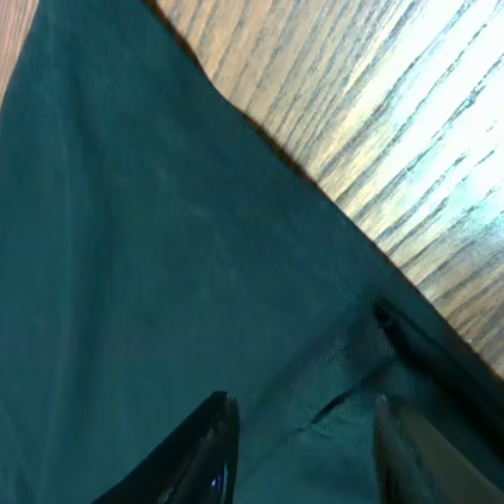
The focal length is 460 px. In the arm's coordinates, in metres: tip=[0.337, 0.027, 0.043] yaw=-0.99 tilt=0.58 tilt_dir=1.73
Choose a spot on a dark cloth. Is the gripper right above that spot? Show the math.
Dark cloth: at (172, 279)
Spot straight below the gripper: (391, 336)
Error right in the picture ≈ -0.097 m
Error up in the picture ≈ 0.004 m
Picture right, in the arm's axes = (cos(yaw), sin(yaw)) = (cos(-0.99), sin(-0.99)) = (0.549, -0.836)
Picture up, in the arm's axes = (-sin(yaw), cos(yaw)) = (0.836, 0.549)
Move = error right × picture right + error up × picture up = -0.097 × (0.549, -0.836) + 0.004 × (0.836, 0.549) = (-0.050, 0.083) m
New position = tip + move = (0.337, 0.027) + (-0.050, 0.083) = (0.287, 0.110) m
Length of the move = √((-0.050)² + 0.083²) = 0.097 m
Lined up (within 0.02 m)? 0.097 ≥ 0.02, so no
